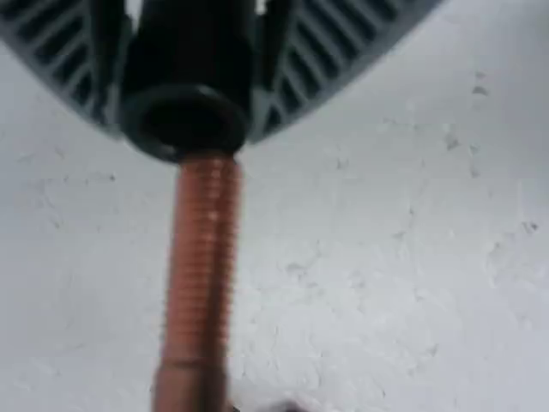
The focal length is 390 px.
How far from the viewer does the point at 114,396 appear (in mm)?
202

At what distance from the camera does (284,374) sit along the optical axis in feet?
0.668

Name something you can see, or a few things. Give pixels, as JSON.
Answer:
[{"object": "held bolt", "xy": [199, 258]}, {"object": "held sleeve", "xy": [184, 111]}]

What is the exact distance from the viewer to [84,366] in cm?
20.8

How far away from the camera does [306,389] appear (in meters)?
0.200

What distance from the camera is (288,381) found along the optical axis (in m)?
0.202

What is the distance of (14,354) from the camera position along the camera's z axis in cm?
21.0
